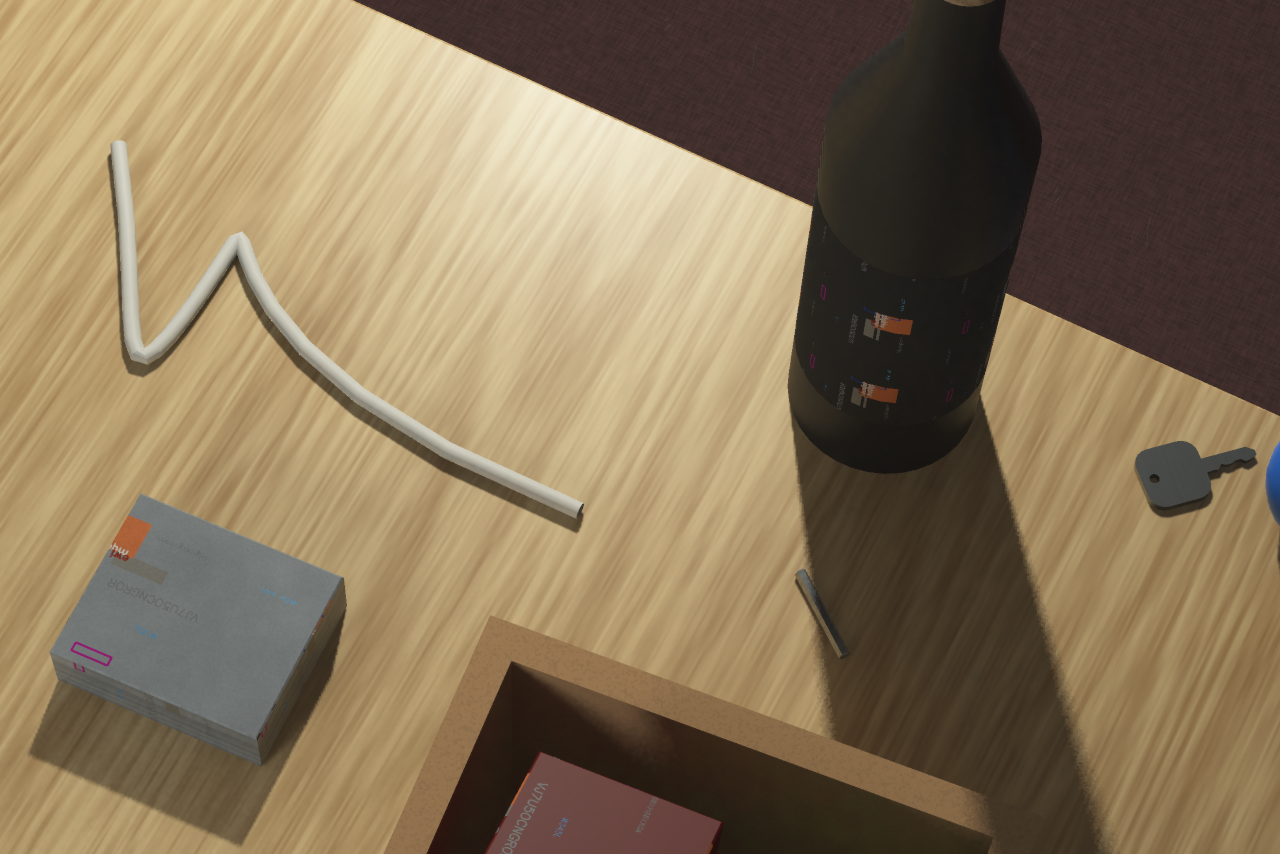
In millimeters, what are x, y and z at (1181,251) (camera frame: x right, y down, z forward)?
(394, -128, 2438)

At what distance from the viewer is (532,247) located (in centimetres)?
136.1

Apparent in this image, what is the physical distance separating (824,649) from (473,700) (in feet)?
0.632

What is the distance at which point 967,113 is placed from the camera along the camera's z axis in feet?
3.692

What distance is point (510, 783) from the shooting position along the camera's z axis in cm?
123.8

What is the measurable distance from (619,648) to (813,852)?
0.131 meters

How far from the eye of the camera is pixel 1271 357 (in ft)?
7.869

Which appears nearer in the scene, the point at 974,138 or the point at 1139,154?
the point at 974,138

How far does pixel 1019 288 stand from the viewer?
241.9 centimetres

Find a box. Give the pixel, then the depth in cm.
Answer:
(200, 629), 124.7 cm

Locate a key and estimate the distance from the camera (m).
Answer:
(1181, 472), 1.318 m

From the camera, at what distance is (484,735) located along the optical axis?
1.142 meters

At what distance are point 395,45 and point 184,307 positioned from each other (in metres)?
0.154

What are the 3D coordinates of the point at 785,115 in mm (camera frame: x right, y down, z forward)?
(108, -231, 2482)

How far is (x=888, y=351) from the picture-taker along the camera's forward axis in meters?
1.232

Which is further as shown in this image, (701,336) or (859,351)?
(701,336)

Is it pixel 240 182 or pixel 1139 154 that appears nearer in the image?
pixel 240 182

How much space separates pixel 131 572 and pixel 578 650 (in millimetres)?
204

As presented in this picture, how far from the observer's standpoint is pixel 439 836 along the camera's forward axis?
1.123m
